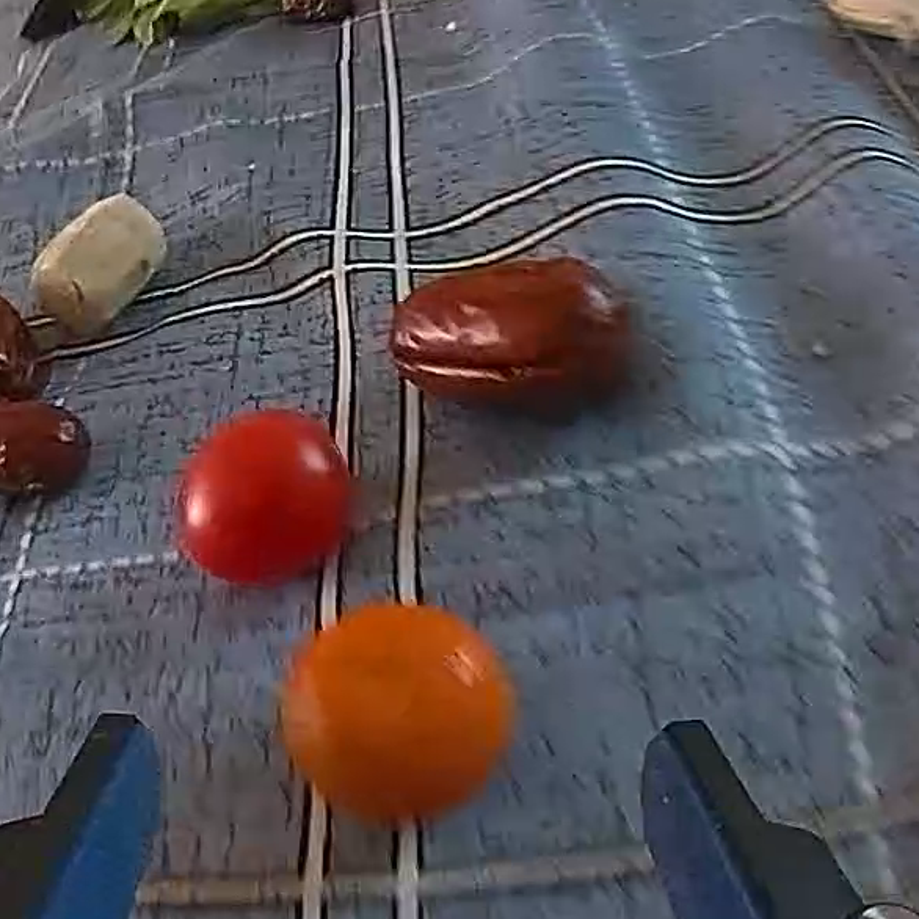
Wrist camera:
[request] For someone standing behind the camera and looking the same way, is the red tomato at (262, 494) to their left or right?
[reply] Left
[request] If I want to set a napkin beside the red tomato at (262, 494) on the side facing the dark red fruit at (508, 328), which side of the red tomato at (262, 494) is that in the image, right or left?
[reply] Right
